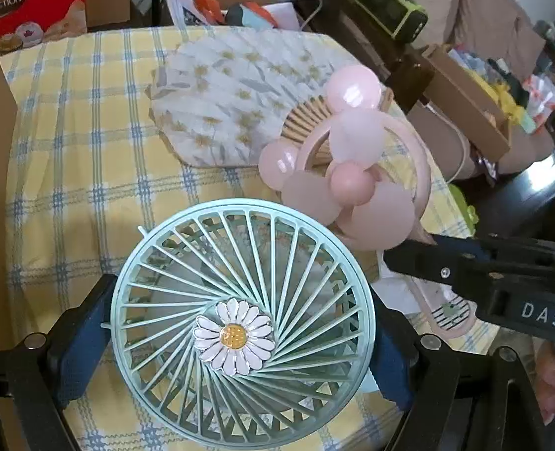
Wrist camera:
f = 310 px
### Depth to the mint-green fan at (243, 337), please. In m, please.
0.094 m

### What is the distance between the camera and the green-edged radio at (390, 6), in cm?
46.2 cm

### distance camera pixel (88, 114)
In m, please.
0.200 m

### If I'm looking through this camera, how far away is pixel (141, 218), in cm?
18.5 cm

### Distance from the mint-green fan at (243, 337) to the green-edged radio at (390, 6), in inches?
25.1 in

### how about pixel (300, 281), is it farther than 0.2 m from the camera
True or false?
false

